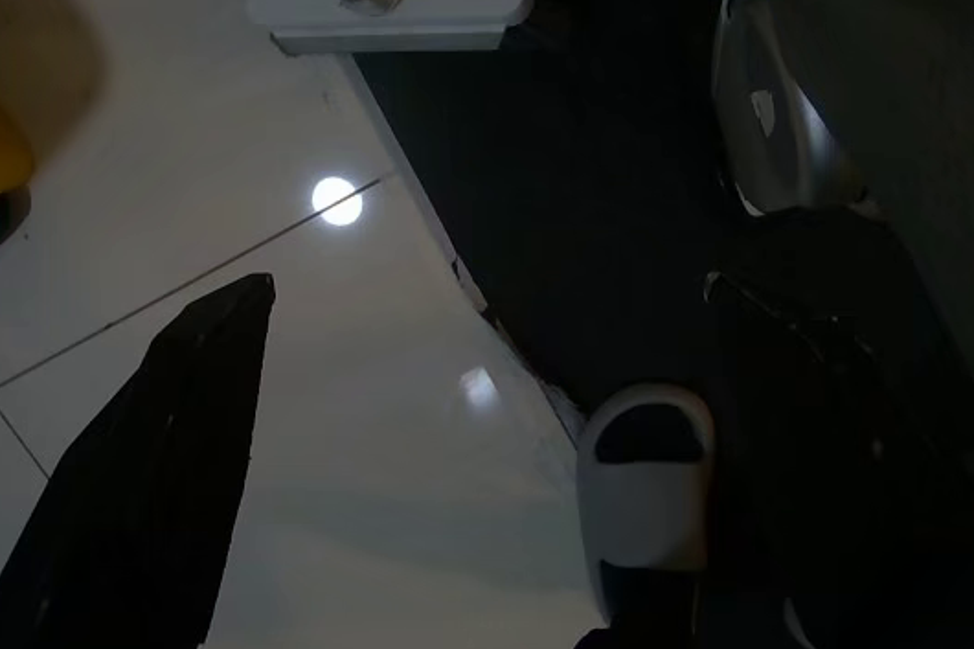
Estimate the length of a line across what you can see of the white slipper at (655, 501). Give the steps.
Real span ≈ 9.9 cm
Edge pixels: (579, 501), (706, 501)
Span in the image = 706 - 579 = 127 px
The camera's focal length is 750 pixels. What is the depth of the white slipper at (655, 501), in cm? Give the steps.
Depth = focal length · real span / span in the image = 750 · 9.9 / 127 = 58.5 cm
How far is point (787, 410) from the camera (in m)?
0.087
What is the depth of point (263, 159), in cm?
64.9
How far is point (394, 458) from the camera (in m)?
0.683
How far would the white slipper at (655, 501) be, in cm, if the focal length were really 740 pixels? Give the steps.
Depth = focal length · real span / span in the image = 740 · 9.9 / 127 = 57.7 cm
